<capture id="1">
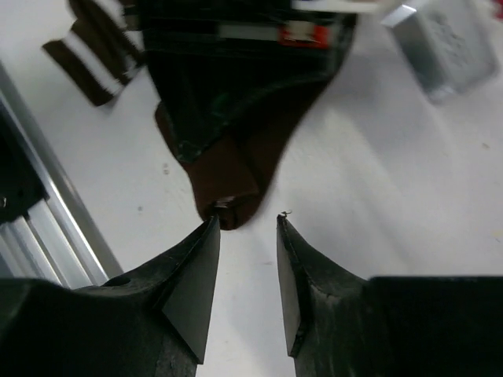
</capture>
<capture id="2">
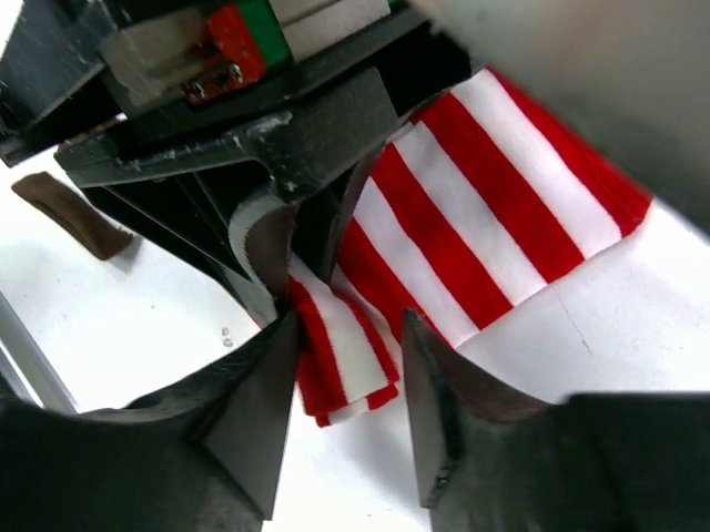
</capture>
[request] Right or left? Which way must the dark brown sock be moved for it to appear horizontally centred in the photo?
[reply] right
